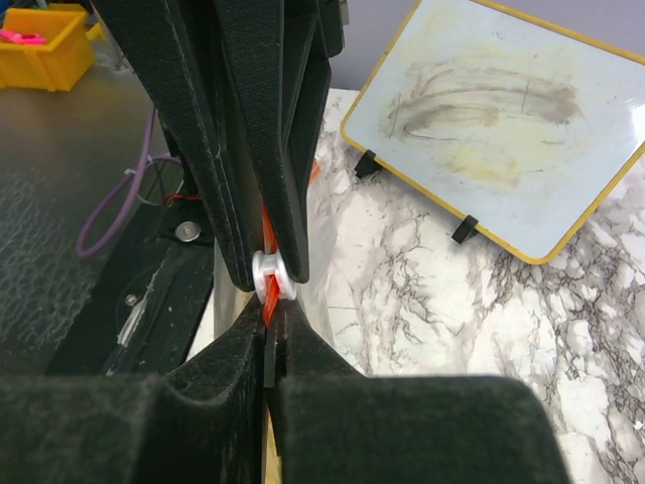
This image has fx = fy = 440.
The distance between the lens and point (562,105) is 0.449 m.
Point (483,322) appears at a camera distance of 0.439 m.
From where the picture was taken, point (130,334) is about 0.419 m away.
